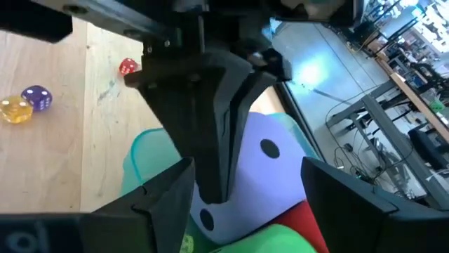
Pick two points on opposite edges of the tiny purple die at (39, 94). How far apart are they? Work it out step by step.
Actual span ≈ 1.5 cm
Opposite edges: (31, 103), (46, 89)
Apparent span = √((46 - 31)² + (103 - 89)²) = 21 px
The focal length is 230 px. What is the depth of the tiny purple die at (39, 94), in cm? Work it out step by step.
Distance = focal length · actual span / apparent span = 230 · 1.5 / 21 = 16.4 cm
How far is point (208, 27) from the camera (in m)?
0.10
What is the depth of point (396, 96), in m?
2.17
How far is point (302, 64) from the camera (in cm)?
302.7
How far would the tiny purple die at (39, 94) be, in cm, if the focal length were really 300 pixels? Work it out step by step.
Distance = focal length · actual span / apparent span = 300 · 1.5 / 21 = 21.4 cm
